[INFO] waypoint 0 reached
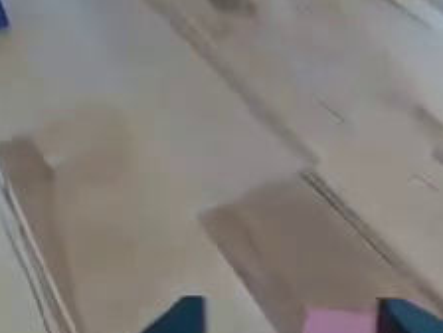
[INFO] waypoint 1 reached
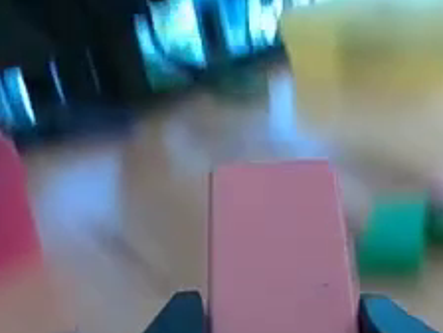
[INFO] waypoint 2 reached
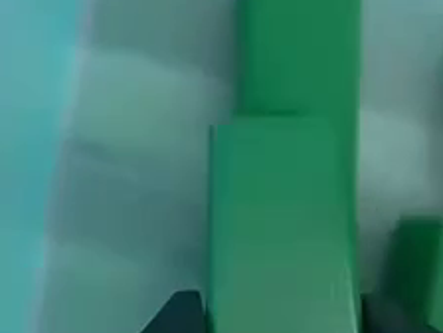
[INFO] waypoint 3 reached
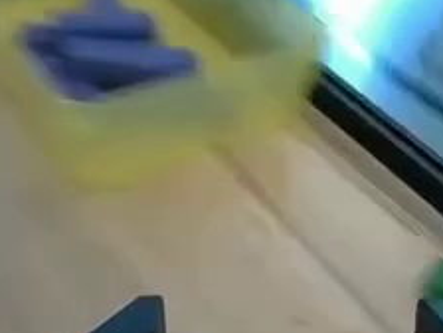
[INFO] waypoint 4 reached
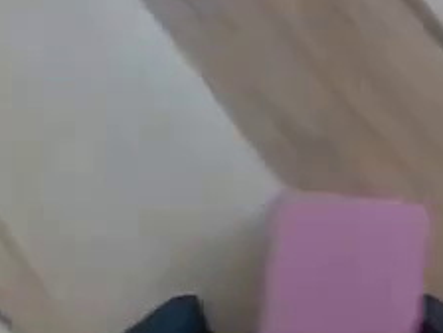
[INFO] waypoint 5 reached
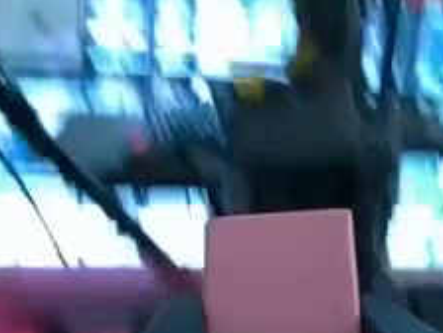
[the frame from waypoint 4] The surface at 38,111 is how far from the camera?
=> Its depth is about 109 mm.
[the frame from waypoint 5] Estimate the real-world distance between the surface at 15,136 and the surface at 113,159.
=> 436 mm
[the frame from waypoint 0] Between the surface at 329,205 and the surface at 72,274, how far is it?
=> ~77 mm
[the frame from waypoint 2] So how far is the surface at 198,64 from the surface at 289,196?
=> It comes to 61 mm.
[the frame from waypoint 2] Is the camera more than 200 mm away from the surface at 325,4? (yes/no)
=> no
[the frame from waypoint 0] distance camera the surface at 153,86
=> Maybe 236 mm.
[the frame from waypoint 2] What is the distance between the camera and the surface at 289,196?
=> Roughly 95 mm from the viewpoint.
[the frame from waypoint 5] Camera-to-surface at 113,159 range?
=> It's roughly 1000 mm from the lens.
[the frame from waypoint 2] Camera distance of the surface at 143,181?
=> Close to 145 mm.
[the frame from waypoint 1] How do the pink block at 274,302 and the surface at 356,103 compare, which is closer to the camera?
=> It looks like the pink block at 274,302 is nearer.
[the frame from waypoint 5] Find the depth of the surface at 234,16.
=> It's about 3229 mm away.
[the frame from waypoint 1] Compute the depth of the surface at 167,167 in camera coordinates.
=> About 509 mm from the camera.
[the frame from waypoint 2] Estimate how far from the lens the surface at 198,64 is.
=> Looks like 147 mm.
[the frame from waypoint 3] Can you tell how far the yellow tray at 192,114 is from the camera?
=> It's 382 mm away.
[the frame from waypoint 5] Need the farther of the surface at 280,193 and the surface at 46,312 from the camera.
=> The surface at 46,312, I'd say.
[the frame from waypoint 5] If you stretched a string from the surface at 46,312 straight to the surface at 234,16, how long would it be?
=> ~2799 mm
